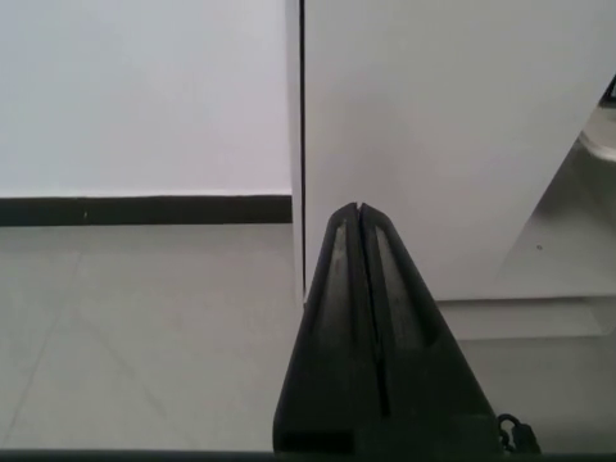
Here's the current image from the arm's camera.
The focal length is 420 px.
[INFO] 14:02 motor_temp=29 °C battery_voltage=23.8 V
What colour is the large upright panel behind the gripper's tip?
The panel is white.
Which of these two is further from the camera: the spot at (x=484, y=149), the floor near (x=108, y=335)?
the floor near (x=108, y=335)
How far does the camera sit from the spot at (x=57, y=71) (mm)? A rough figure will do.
around 486 millimetres
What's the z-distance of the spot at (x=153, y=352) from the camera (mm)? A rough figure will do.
around 542 millimetres
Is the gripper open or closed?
It is closed.
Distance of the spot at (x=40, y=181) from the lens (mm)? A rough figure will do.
around 601 millimetres
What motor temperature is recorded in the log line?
The recorded motor temperature is 29 °C.
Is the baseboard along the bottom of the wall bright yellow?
No, the baseboard is black.
